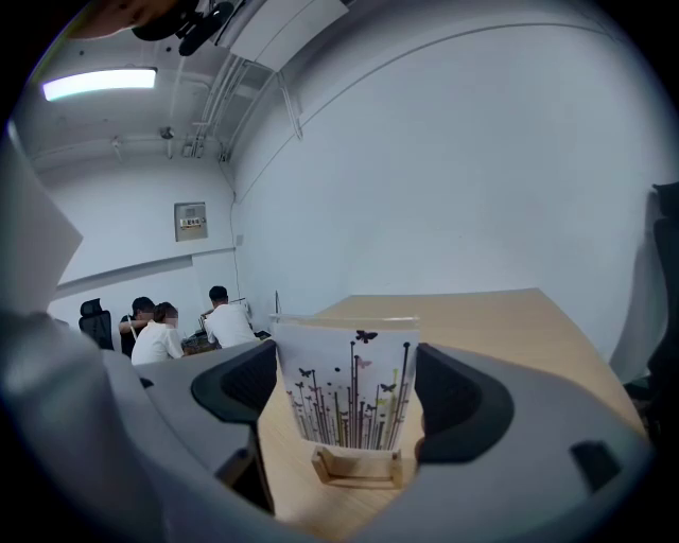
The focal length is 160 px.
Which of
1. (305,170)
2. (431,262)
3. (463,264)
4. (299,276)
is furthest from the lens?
(299,276)

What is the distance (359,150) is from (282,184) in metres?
0.773

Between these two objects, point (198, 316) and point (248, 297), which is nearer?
point (198, 316)

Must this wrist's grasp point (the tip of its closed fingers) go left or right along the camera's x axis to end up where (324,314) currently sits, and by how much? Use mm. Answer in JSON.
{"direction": "left", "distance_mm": 90}

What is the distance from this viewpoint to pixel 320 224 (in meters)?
1.064

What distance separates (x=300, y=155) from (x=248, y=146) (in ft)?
3.998

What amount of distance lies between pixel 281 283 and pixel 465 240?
1524 mm

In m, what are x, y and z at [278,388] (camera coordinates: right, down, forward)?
(-0.145, 0.270, 0.294)

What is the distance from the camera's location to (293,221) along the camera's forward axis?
48.82 inches

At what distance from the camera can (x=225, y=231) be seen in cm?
198.9

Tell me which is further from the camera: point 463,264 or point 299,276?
point 299,276

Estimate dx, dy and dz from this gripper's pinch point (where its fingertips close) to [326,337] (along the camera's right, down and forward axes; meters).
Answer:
(-0.002, -0.015, -0.025)

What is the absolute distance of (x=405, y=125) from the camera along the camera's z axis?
596 millimetres

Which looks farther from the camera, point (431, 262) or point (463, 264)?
point (431, 262)

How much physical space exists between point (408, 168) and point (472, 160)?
284mm

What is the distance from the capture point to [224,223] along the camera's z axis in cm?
197.4

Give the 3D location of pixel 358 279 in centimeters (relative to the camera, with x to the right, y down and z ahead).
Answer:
(8.9, 7.0, 96.9)

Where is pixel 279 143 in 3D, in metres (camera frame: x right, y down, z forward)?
(-0.583, -1.135, 1.191)

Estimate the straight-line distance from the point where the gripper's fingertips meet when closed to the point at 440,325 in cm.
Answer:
47.7

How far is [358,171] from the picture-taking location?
0.816m

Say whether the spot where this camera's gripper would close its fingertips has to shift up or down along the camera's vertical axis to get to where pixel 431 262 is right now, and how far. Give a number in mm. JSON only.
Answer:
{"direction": "up", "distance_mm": 78}

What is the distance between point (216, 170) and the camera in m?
1.830

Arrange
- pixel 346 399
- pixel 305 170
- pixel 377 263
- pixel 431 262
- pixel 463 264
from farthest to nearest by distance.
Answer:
pixel 305 170 → pixel 377 263 → pixel 431 262 → pixel 463 264 → pixel 346 399

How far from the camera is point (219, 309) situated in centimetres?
121.8

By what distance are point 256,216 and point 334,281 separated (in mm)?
1288

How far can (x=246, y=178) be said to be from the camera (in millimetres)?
1695

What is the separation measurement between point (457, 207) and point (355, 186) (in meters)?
0.537
